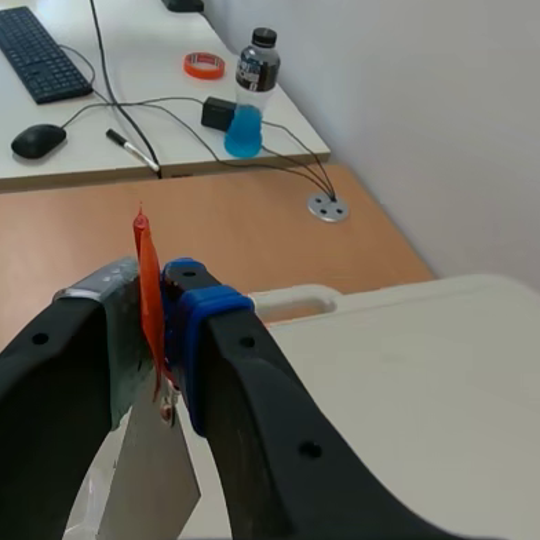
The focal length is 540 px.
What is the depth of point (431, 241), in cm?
84.3
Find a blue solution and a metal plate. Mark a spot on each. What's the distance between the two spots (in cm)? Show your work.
Blue solution: pixel (245, 131), depth ≈ 94.7 cm
Metal plate: pixel (324, 208), depth ≈ 91.3 cm
Offset across the image ≈ 19.1 cm
Depth offset = 94.7 − 91.3 = 3.4 cm
Distance = √(offset across the image² + depth offset²) = √(19.1² + 3.4²) = 19.4 cm
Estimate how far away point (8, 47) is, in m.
1.087
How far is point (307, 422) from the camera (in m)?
0.070
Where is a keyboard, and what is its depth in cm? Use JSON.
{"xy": [43, 66], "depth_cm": 105.2}
